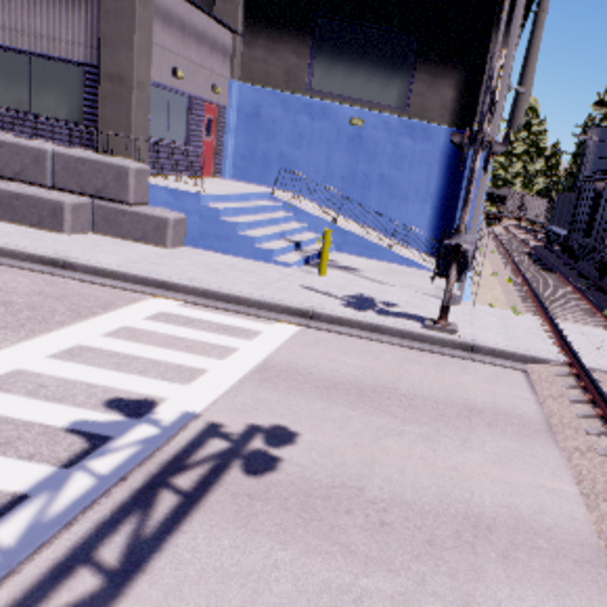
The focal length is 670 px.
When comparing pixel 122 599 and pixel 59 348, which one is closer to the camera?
pixel 122 599

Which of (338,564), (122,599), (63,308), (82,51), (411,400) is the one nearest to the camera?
(122,599)

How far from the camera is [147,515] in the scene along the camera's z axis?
576 centimetres

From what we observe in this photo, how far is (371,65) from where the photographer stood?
27.4 m

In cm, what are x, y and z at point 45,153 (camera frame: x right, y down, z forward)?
(-595, -331, 1870)

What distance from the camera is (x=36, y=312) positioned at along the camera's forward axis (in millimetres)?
11636

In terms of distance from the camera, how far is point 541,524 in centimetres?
632

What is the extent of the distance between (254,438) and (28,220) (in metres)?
12.2

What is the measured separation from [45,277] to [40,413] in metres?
7.03

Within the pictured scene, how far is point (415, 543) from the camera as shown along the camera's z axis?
18.7 feet

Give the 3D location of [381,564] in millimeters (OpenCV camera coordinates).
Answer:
(642, 2184, 5319)

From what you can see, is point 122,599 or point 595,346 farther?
point 595,346

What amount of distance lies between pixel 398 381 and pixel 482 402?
1.40m

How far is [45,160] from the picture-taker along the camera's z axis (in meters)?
18.7

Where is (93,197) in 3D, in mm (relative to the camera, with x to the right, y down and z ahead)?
(-4940, -2344, 18674)

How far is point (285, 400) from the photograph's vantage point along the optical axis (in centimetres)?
909

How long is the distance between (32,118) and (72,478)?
56.7ft

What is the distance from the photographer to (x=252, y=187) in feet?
88.5

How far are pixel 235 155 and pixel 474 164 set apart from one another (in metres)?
17.3

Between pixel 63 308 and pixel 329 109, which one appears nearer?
pixel 63 308

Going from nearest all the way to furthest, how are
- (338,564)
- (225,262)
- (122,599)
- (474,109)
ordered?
1. (122,599)
2. (338,564)
3. (225,262)
4. (474,109)

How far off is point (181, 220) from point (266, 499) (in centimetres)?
1336

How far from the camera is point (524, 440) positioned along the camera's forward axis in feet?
28.7
